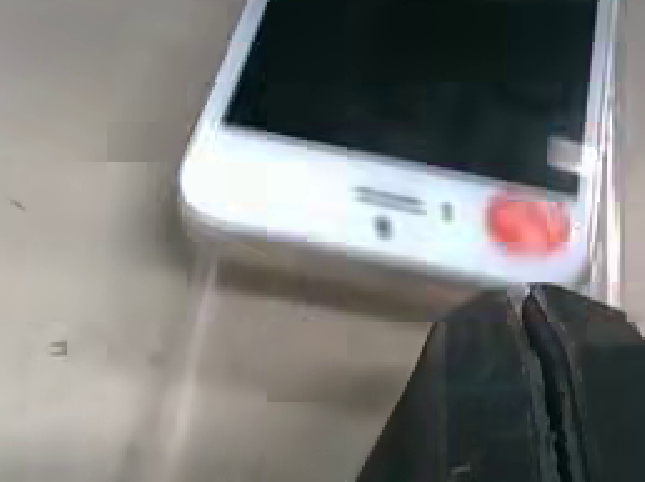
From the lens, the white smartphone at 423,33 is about 15 centimeters away.
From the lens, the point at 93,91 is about 16 centimeters away.
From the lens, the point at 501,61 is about 14 centimeters away.
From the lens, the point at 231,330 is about 13 centimeters away.
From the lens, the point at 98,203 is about 14 centimeters away.
